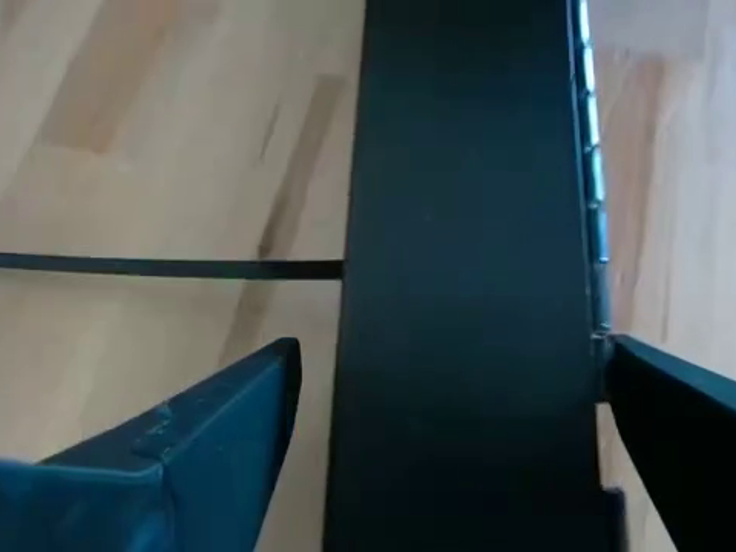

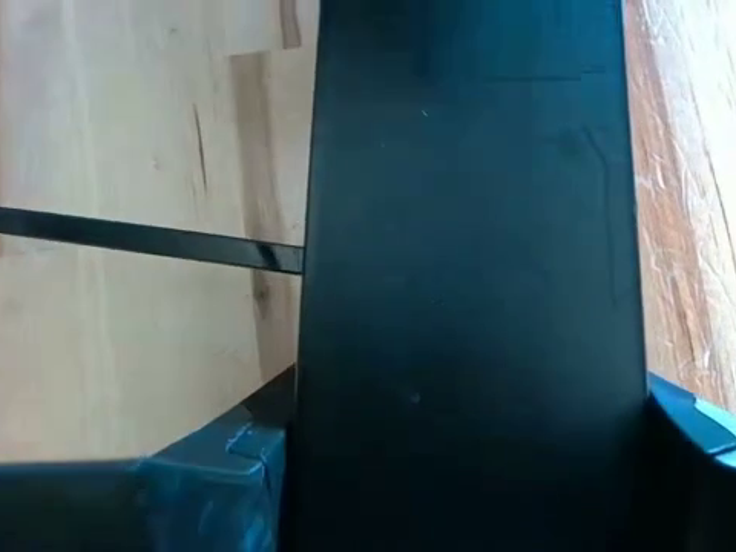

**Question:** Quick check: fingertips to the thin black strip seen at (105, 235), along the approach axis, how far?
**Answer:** 2.7 centimetres.

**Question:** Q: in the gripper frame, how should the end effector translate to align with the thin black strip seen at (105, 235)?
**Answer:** 8.9 centimetres left, 2.1 centimetres up.

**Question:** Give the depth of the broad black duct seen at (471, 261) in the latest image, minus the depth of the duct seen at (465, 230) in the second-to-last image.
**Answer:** -3.5 centimetres.

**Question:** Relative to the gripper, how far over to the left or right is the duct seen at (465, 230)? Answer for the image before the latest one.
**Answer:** 0.2 centimetres right.

